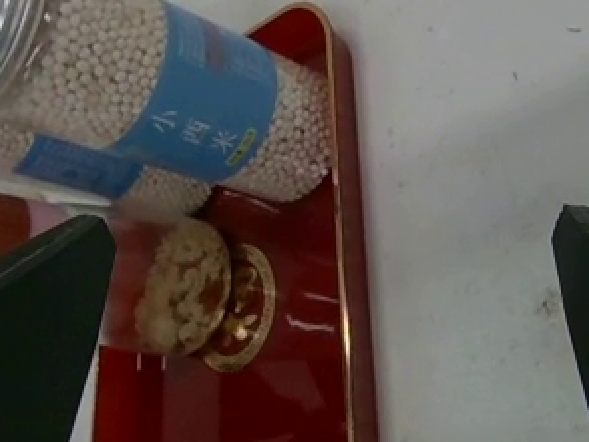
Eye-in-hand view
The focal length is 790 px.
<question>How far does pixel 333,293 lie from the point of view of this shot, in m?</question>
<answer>Approximately 0.308 m.</answer>
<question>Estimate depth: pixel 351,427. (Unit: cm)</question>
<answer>Approximately 26.7 cm.</answer>
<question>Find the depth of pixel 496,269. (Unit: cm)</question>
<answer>Approximately 25.6 cm.</answer>
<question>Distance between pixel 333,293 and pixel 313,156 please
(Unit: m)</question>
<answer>Approximately 0.054 m.</answer>
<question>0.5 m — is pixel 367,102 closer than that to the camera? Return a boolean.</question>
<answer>True</answer>
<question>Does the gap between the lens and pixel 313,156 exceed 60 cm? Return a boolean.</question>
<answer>False</answer>
